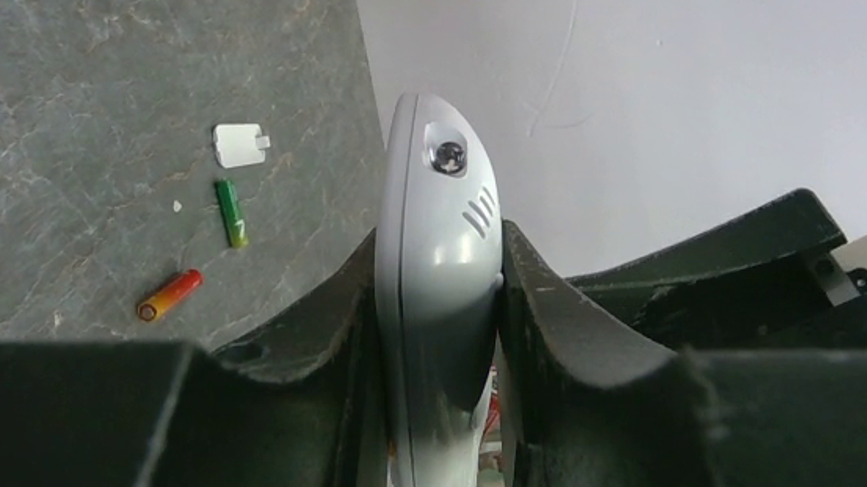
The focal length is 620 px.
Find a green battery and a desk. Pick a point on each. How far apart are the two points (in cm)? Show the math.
Green battery: at (231, 213), depth ≈ 37.5 cm
Desk: at (102, 16), depth ≈ 29.7 cm
Offset across the image ≈ 10.9 cm
Depth offset = 37.5 − 29.7 = 7.8 cm
Total distance = √(offset across the image² + depth offset²) = √(10.9² + 7.8²) = 13.4 cm
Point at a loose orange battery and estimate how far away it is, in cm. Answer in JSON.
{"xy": [171, 292], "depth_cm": 30.2}
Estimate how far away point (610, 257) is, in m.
0.831
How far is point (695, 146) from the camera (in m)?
0.794
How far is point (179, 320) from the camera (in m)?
0.318
